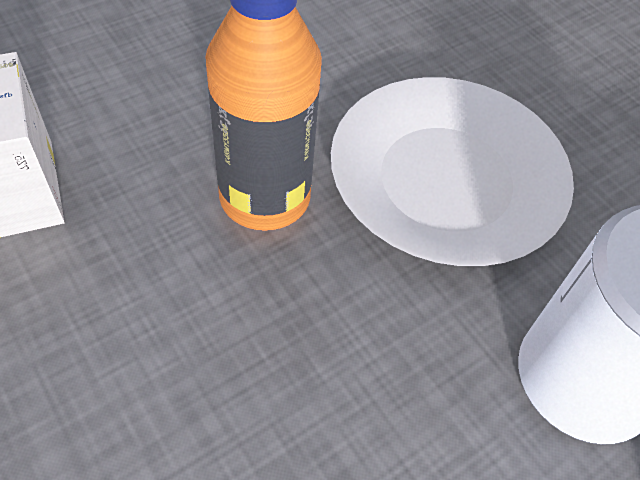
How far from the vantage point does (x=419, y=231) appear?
0.404 meters

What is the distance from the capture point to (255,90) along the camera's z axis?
0.317m

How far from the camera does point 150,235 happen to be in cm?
40.1

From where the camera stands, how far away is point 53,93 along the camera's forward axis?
18.07 inches

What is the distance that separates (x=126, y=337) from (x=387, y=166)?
18.9 centimetres

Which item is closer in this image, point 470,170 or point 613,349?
point 613,349

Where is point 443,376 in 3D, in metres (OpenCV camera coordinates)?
(0.065, 0.072, 0.364)

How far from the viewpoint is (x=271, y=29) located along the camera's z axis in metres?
0.304

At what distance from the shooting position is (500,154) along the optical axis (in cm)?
44.8

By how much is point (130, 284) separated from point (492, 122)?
252mm

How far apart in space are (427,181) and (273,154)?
0.121m

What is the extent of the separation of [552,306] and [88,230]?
0.848 ft

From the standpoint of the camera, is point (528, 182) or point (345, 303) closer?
point (345, 303)

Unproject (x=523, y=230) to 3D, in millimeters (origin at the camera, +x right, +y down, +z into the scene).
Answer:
(119, -6, 404)

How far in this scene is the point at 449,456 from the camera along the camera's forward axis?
13.40 inches

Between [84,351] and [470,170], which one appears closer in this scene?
[84,351]

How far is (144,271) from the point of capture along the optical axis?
38.8 centimetres

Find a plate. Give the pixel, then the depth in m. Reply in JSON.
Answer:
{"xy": [452, 171], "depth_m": 0.438}
